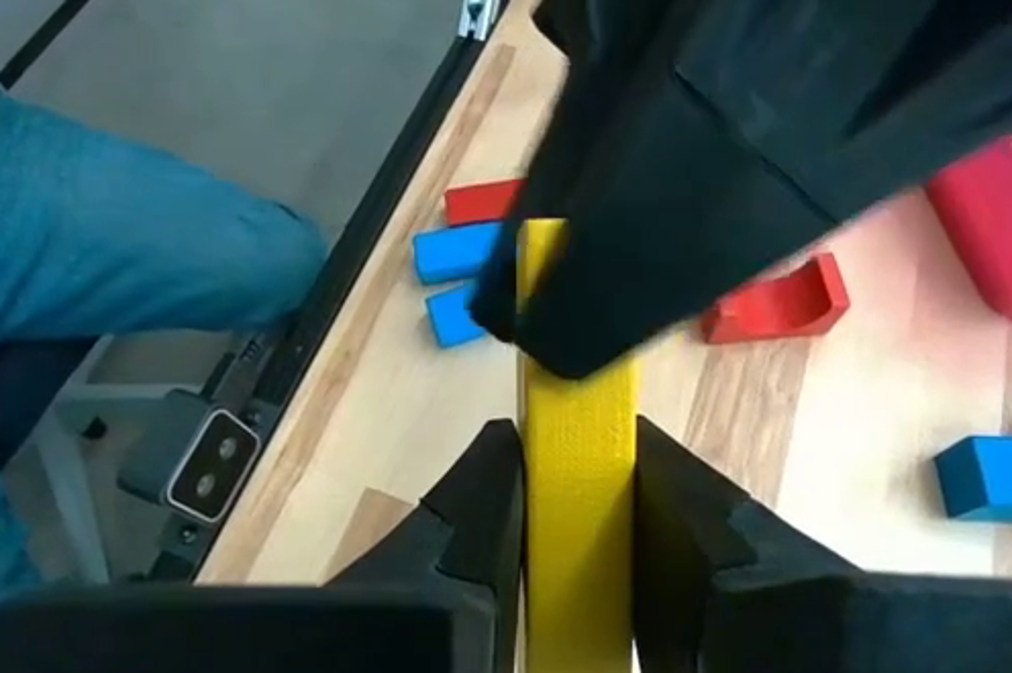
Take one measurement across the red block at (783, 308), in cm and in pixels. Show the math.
Real size ≈ 6.5 cm
Edge pixels: (708, 341), (843, 284)
Size in the image = √((843 − 708)² + (341 − 284)²) = 147 px
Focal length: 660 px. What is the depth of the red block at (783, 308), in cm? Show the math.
Distance = focal length × real size ÷ size in the image = 660 × 6.5 ÷ 147 = 29.2 cm
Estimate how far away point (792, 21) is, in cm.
7.2
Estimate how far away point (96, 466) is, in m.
1.181
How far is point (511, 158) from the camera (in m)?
0.388
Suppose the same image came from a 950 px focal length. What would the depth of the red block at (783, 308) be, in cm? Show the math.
Distance = focal length × real size ÷ size in the image = 950 × 6.5 ÷ 147 = 42.0 cm
